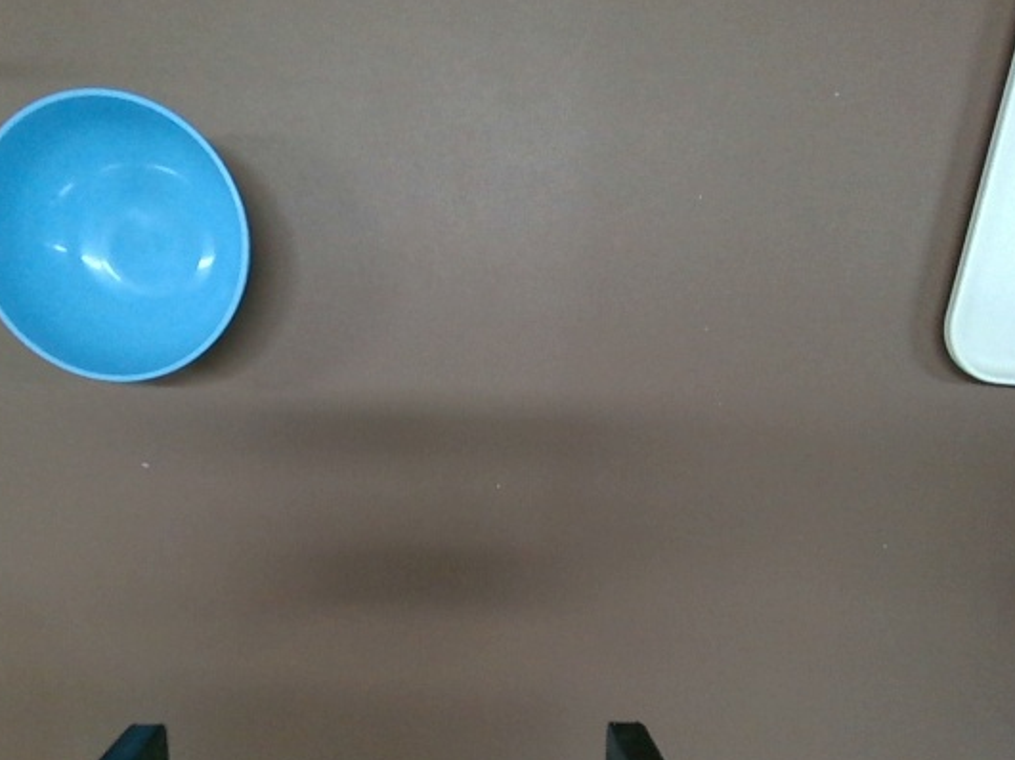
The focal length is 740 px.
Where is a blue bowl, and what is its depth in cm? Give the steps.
Position in the image: (111, 235)
Edges: (12, 331), (204, 139)
Span in the image = √((204 − 12)² + (331 − 139)²) = 272 px
Physical span ≈ 13.2 cm
Depth = focal length × physical span / span in the image = 740 × 13.2 / 272 = 35.9 cm
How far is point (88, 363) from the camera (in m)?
0.372
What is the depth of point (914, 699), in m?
0.459
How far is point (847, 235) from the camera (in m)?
0.394
